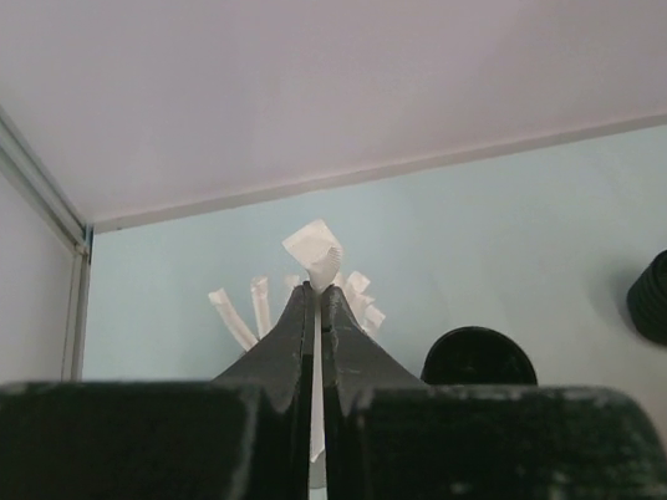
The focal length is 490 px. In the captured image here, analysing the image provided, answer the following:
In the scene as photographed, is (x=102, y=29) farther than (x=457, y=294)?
No

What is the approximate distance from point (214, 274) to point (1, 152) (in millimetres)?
276

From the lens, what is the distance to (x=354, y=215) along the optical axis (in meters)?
0.660

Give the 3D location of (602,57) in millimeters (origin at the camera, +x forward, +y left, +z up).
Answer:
(636, -355, 254)

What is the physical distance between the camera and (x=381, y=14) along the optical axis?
0.521 metres

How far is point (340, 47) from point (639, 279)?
420mm

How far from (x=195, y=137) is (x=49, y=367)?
32.4 cm

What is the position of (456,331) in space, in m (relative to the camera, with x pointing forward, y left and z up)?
(0.413, -0.103, -0.068)

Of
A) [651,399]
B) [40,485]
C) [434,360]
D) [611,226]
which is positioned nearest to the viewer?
[40,485]

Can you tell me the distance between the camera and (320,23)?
51.5cm

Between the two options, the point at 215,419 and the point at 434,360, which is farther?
the point at 434,360

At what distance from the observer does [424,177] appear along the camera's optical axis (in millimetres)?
695

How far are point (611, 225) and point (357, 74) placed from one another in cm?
38.3

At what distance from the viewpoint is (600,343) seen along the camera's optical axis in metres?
0.547

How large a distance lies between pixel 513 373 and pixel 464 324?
15.6 cm

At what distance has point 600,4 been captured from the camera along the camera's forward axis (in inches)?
22.41

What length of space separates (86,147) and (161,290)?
19.6 cm

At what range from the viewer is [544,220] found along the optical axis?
2.112 ft

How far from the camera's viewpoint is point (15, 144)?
54.0 cm

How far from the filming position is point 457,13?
53.9 cm

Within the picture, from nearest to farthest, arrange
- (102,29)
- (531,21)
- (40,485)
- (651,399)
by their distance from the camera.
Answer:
(40,485)
(102,29)
(651,399)
(531,21)

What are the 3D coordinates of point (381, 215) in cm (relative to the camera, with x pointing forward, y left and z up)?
(65.8, -6.5, 4.7)

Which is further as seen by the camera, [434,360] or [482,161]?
[482,161]
